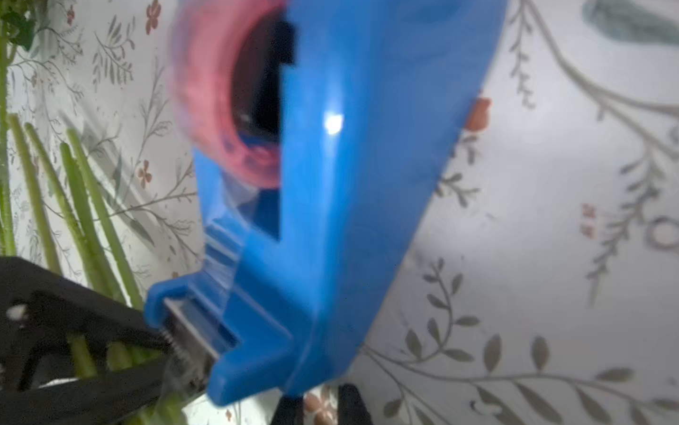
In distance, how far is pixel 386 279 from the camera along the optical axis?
3.52 inches

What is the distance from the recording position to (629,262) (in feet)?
0.222

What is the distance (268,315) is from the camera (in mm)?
80

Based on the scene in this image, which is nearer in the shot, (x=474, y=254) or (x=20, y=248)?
(x=474, y=254)

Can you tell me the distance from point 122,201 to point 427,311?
0.602 feet

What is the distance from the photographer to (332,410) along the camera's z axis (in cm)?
10.2

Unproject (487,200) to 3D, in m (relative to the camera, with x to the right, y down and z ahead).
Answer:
(0.036, -0.003, 0.081)

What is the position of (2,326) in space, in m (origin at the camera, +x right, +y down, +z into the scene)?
(-0.104, 0.033, 0.090)

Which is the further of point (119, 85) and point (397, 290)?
point (119, 85)

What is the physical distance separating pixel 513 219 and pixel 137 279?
0.183 meters

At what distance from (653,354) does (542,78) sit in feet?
0.189

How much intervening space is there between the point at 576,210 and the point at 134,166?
0.200 m

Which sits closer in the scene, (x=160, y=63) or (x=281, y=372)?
(x=281, y=372)

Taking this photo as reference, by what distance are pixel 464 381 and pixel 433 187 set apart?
47 mm

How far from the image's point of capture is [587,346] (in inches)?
2.76

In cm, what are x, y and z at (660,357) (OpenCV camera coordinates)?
(6.2, 2.6, 6.5)

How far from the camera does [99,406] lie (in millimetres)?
90

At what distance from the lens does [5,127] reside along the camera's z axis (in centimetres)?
24.6

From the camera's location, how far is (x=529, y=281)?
0.076 metres

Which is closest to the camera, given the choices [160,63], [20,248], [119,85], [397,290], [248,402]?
[397,290]

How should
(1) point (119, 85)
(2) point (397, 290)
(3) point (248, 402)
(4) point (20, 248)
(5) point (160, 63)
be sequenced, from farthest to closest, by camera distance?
1. (4) point (20, 248)
2. (1) point (119, 85)
3. (5) point (160, 63)
4. (3) point (248, 402)
5. (2) point (397, 290)

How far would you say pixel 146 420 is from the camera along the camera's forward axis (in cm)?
10.6
